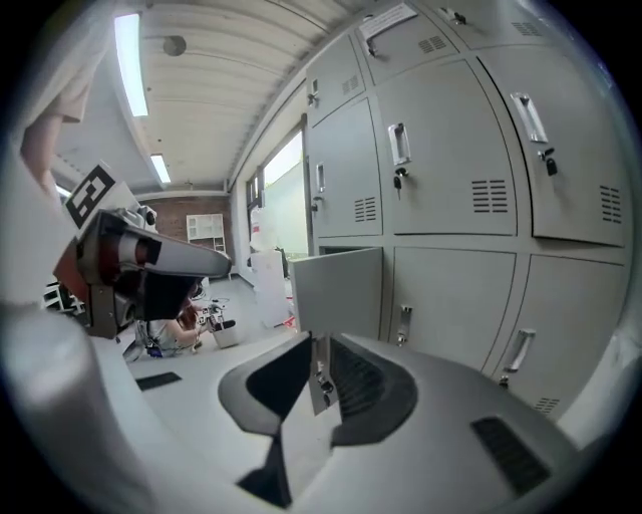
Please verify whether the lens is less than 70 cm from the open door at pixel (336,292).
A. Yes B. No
A. Yes
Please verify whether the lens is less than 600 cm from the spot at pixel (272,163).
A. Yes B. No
A. Yes
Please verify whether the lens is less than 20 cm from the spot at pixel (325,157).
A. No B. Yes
A. No
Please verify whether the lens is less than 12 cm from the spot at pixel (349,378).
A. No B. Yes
B. Yes
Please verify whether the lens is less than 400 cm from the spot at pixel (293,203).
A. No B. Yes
B. Yes
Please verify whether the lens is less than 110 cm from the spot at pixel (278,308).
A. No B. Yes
A. No
